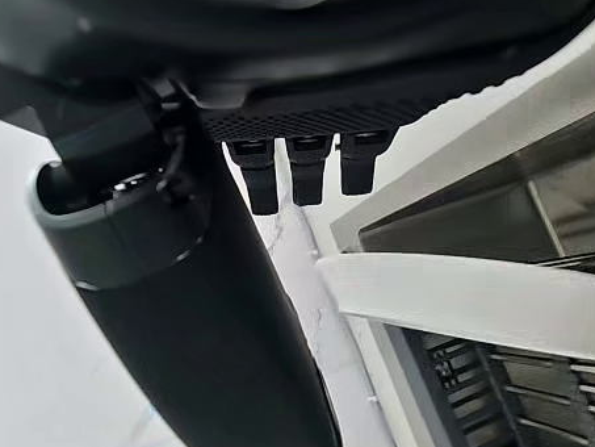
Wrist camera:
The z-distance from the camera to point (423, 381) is 375 mm.
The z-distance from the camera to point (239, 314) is 68 mm.
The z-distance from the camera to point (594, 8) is 56 mm.
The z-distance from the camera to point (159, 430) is 464 mm.
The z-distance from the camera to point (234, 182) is 71 mm.
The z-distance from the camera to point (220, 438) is 77 mm.
